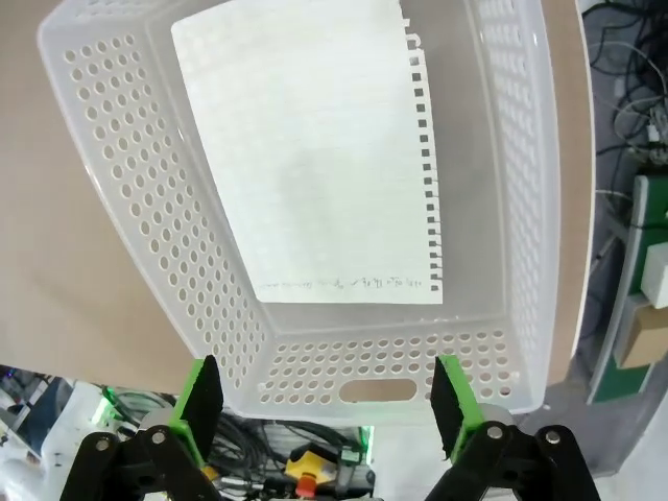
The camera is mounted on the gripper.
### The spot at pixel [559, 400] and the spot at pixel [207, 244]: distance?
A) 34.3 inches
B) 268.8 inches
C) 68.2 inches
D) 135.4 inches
C)

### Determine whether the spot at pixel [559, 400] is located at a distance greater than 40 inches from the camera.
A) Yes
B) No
A)

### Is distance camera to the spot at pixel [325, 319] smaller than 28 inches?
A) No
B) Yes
B)

